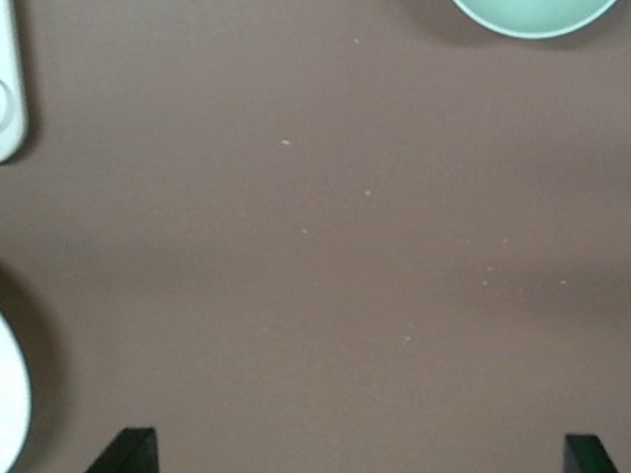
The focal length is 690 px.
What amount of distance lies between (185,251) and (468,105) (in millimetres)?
224

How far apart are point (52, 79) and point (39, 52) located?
1.9cm

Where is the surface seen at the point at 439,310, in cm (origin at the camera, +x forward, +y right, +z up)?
(48.8, 8.9, -5.2)

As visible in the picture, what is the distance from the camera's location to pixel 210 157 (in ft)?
1.588

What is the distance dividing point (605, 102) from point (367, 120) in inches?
6.20

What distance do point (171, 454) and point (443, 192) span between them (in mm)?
296

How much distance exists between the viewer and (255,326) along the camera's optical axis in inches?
20.33

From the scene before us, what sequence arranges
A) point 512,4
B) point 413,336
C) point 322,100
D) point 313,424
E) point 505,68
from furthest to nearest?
point 313,424
point 413,336
point 322,100
point 505,68
point 512,4

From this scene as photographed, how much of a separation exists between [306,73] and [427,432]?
278mm

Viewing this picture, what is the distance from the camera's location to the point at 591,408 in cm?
49.0

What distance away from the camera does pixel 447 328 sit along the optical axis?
19.33 inches

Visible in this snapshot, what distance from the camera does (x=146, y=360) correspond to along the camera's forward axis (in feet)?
1.773

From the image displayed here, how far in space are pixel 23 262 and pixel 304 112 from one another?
23.7 centimetres

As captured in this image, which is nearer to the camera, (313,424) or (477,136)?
(477,136)

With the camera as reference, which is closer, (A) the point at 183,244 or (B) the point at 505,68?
(B) the point at 505,68

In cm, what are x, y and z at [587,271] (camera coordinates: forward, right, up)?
(46.0, 18.9, -2.4)

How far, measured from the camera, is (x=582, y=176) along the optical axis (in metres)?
0.442

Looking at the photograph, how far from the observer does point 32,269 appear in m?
0.534

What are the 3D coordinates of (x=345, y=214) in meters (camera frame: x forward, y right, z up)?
(0.479, 0.022, 0.016)

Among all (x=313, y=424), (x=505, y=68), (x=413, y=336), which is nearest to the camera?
(x=505, y=68)

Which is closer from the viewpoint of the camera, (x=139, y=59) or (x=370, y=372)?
(x=139, y=59)

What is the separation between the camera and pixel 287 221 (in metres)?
0.488

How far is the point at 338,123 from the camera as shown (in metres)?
0.461
